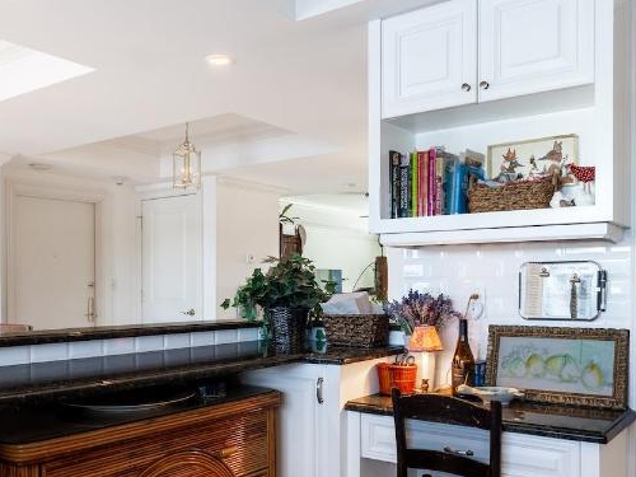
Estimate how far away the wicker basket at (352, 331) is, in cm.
282.4
